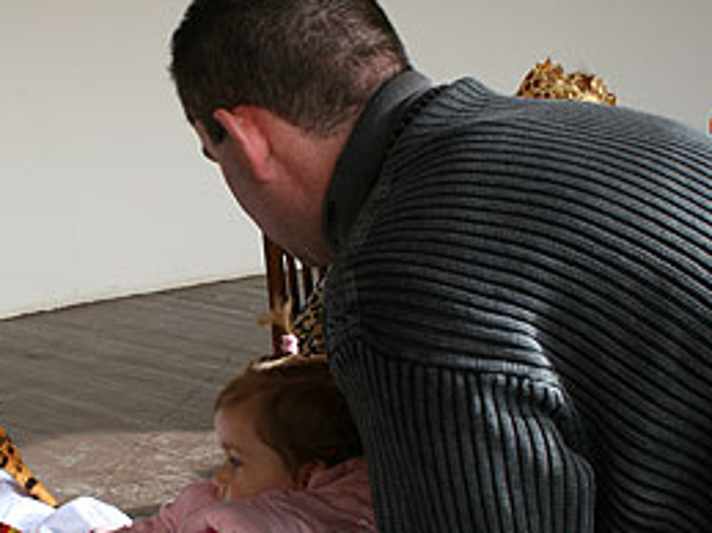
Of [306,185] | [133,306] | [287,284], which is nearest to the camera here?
[306,185]

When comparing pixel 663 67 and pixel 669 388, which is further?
pixel 663 67

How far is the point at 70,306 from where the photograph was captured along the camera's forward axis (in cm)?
867

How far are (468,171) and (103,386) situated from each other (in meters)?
5.58

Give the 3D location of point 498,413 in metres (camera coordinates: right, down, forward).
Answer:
(0.12, 0.12, 1.26)

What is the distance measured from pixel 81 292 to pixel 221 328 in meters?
1.13

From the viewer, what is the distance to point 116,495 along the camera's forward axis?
204 inches

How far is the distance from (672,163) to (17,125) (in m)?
7.17

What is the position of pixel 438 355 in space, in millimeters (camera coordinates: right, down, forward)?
(68, 74, 1261)

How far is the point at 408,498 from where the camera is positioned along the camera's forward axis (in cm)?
130

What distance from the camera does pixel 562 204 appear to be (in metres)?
1.32

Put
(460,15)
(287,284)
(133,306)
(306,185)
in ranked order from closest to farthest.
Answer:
1. (306,185)
2. (287,284)
3. (133,306)
4. (460,15)

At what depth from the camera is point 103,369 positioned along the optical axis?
7068mm

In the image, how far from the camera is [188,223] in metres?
9.35

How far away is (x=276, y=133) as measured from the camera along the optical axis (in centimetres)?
157

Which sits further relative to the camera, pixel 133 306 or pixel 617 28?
pixel 617 28

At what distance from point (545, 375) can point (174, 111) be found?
25.8 feet

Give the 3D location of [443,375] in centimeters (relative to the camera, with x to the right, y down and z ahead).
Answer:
(7, 9, 126)

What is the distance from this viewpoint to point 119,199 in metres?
8.88

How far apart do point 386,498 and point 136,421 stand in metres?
4.93

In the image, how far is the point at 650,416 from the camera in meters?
1.30

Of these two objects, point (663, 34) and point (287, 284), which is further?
point (663, 34)

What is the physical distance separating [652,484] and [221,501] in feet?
2.45
